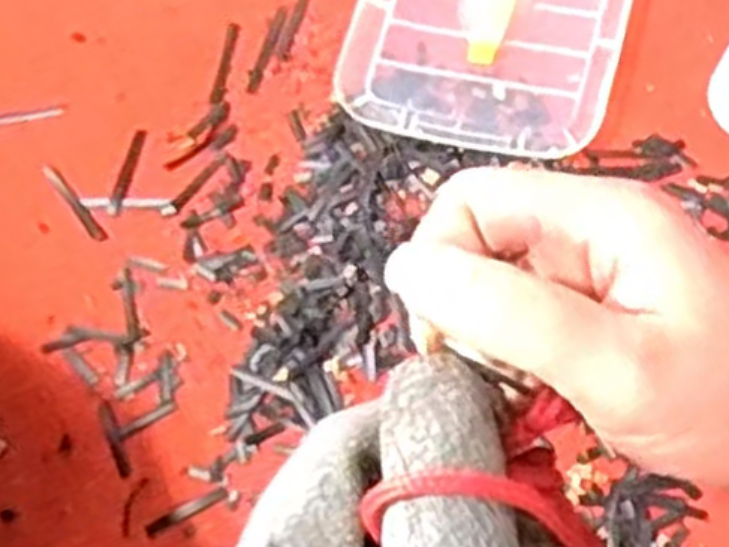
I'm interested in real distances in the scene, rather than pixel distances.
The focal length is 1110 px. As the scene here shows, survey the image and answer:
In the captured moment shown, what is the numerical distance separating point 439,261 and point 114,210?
0.834 metres

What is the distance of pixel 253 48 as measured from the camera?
1084 millimetres

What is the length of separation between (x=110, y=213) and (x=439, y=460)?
84.8 cm

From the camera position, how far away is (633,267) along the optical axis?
0.253m

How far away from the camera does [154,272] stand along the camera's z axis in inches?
40.11

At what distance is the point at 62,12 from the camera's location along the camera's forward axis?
1.146 m

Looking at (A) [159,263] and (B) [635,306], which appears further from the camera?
(A) [159,263]

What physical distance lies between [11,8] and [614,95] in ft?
1.930

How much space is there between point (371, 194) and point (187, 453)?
0.260 meters

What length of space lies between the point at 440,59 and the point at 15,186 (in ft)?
1.287

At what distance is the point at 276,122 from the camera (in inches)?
41.09

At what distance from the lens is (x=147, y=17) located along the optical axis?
3.692 ft

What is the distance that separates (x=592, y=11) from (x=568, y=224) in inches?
30.93

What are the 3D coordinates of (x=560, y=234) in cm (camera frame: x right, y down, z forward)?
(4.7, -0.9, 26.5)

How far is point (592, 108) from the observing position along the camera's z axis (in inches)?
37.87

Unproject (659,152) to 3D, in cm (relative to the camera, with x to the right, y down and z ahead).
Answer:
(25.7, -10.7, 94.4)

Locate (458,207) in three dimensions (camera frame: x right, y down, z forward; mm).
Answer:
(24, -16, 276)

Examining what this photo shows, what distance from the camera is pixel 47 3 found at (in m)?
1.154

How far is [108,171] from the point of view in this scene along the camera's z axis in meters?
1.067

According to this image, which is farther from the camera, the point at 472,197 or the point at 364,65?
the point at 364,65

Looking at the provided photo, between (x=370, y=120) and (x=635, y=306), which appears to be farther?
(x=370, y=120)
